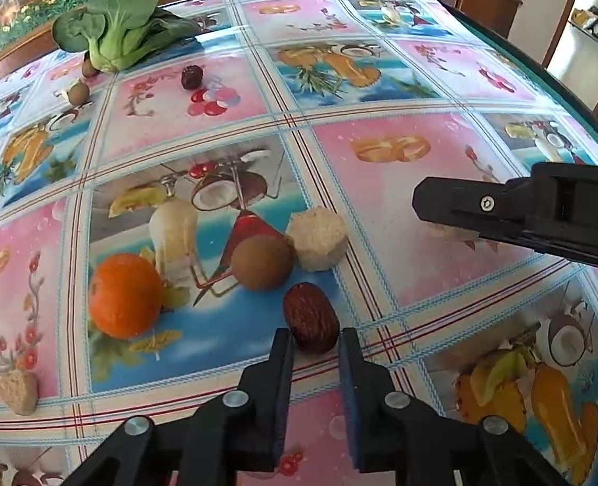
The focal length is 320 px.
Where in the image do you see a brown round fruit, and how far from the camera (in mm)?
(263, 262), 122 mm

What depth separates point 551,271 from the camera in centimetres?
13.8

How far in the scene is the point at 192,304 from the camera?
0.130 metres

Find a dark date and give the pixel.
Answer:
[192, 76]

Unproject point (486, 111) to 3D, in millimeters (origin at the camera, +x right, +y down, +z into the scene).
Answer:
(152, -111, 218)

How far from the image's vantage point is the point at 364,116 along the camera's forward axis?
0.655 ft

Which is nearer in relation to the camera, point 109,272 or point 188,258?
point 109,272

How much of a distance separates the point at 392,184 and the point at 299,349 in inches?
3.94

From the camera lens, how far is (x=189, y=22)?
0.254 metres

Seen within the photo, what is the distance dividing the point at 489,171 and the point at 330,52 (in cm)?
17.8

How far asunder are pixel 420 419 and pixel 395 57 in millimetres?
301

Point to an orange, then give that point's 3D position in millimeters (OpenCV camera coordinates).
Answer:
(126, 295), at (-63, 19, 105)

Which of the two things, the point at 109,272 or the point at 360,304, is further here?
the point at 360,304

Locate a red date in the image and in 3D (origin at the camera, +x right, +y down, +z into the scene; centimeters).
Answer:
[310, 316], at (0.4, 2.6, 11.4)

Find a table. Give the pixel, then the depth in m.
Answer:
(448, 159), 0.181 m

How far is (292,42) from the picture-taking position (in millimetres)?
271

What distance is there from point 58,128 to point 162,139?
130 mm

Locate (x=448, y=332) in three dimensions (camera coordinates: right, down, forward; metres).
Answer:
(0.064, 0.038, 0.123)

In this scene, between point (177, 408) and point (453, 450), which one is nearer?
point (453, 450)

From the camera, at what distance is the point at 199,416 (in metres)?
0.064

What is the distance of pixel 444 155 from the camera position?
0.596 ft

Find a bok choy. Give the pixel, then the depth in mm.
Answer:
[123,31], 225 mm

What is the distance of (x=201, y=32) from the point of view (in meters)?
0.298
